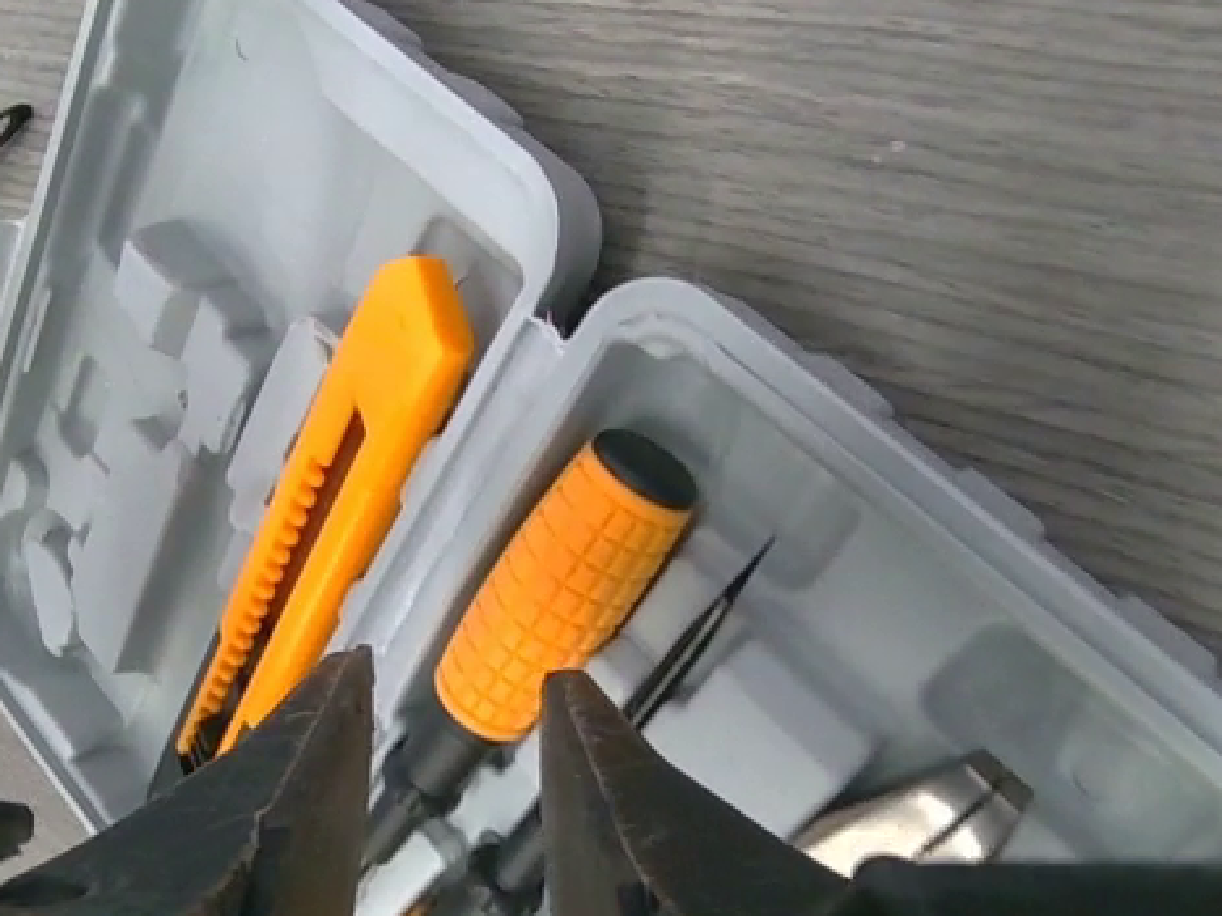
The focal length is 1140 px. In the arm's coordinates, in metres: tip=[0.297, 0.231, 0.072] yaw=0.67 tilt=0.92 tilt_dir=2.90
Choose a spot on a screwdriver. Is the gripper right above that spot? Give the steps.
Screwdriver: at (563, 584)
Going straight down, the gripper lands at: (603, 626)
Error right in the image ≈ -0.004 m
Error up in the image ≈ 0.007 m
Image right, in the arm's axes = (cos(yaw), sin(yaw)) = (cos(0.67), sin(0.67)) = (0.784, 0.621)
Image up, in the arm's axes = (-sin(yaw), cos(yaw)) = (-0.621, 0.784)
Move = error right × image right + error up × image up = -0.004 × (0.784, 0.621) + 0.007 × (-0.621, 0.784) = (-0.007, 0.003) m
Goal = tip + move = (0.297, 0.231) + (-0.007, 0.003) = (0.290, 0.234) m
Distance to move = √((-0.007)² + 0.003²) = 0.008 m
Lined up (within 0.02 m)? 0.008 < 0.02, so yes
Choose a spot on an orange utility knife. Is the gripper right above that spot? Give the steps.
Orange utility knife: at (396, 375)
Going straight down, the gripper lands at: (603, 626)
Error right in the image ≈ -0.037 m
Error up in the image ≈ 0.038 m
Image right, in the arm's axes = (cos(yaw), sin(yaw)) = (cos(0.67), sin(0.67)) = (0.784, 0.621)
Image up, in the arm's axes = (-sin(yaw), cos(yaw)) = (-0.621, 0.784)
Move = error right × image right + error up × image up = -0.037 × (0.784, 0.621) + 0.038 × (-0.621, 0.784) = (-0.053, 0.007) m
Goal = tip + move = (0.297, 0.231) + (-0.053, 0.007) = (0.244, 0.238) m
Distance to move = √((-0.053)² + 0.007²) = 0.053 m
Lined up (within 0.02 m)? 0.053 ≥ 0.02, so no
